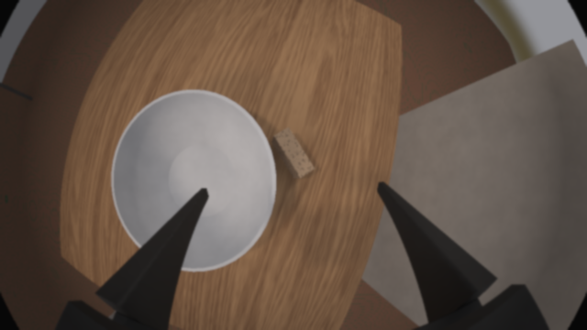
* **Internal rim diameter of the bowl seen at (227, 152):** 0.194 m
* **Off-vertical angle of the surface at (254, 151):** 32°
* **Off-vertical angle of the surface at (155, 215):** 40°
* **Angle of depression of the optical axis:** 79°
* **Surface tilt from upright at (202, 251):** 26°
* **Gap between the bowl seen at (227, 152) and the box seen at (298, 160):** 0.018 m
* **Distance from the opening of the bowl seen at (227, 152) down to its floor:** 0.075 m
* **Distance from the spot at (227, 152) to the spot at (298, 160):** 0.100 m
